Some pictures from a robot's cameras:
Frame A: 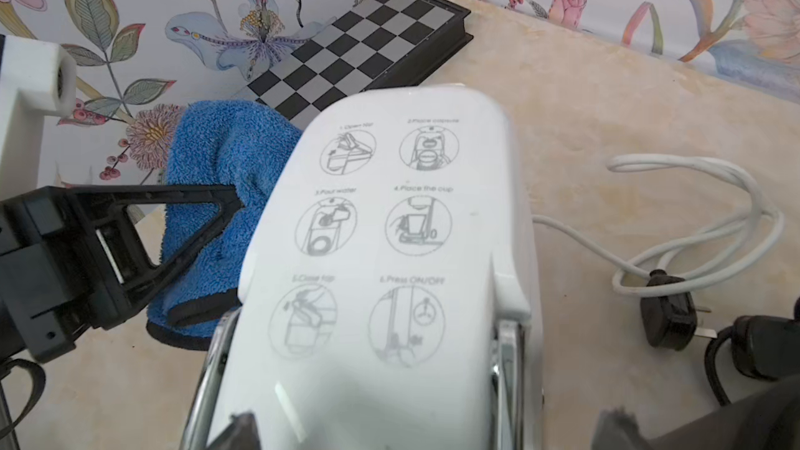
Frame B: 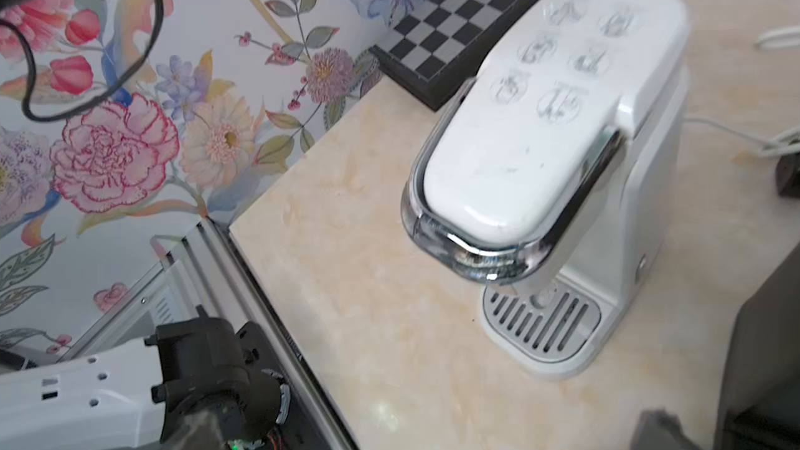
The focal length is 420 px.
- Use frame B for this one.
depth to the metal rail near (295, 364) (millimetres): 467
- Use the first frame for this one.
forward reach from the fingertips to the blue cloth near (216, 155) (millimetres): 157
